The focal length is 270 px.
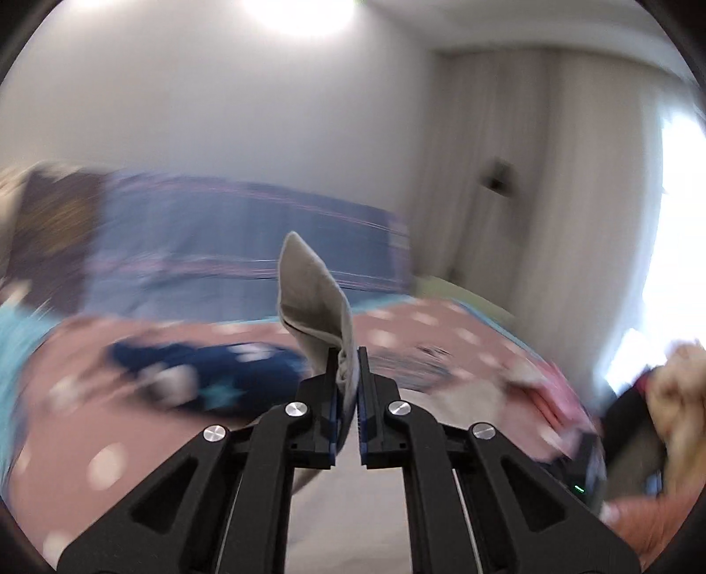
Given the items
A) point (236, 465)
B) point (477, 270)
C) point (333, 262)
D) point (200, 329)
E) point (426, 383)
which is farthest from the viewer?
point (477, 270)

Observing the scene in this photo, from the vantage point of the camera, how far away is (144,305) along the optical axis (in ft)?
2.30

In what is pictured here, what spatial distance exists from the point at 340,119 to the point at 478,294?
1232mm

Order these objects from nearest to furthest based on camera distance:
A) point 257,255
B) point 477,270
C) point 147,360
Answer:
point 147,360, point 257,255, point 477,270

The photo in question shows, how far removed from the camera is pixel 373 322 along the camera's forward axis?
3.349ft

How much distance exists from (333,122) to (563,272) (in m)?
1.43

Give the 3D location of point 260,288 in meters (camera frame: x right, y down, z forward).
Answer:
(-0.329, 0.002, 0.977)

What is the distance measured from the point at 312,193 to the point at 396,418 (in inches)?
49.99

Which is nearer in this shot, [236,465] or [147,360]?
[236,465]

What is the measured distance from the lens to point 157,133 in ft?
2.57

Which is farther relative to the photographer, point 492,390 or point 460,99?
point 460,99

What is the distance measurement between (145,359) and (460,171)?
5.630 feet

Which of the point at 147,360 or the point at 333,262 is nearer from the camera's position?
the point at 147,360

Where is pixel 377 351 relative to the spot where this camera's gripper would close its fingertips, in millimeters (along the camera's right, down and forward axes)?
(90, 164, 712)

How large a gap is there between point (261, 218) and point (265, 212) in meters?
0.04

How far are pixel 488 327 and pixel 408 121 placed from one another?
140.0 cm

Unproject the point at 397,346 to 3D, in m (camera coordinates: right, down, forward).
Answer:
(0.158, 0.192, 0.872)

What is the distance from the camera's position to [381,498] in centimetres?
29.2

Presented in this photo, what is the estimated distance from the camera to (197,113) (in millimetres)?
860

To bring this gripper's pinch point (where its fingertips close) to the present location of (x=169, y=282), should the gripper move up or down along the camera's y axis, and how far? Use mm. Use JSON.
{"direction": "up", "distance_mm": 54}

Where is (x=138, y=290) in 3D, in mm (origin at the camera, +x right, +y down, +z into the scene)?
(-692, 7, 698)

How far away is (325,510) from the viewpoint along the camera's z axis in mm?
257

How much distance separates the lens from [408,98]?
4.890 ft

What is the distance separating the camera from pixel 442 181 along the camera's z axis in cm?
156.2

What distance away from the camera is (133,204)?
28.75 inches

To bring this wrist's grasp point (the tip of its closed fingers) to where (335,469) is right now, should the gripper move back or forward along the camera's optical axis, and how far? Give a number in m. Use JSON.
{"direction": "forward", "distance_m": 0.200}

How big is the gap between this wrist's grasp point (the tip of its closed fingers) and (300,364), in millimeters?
332
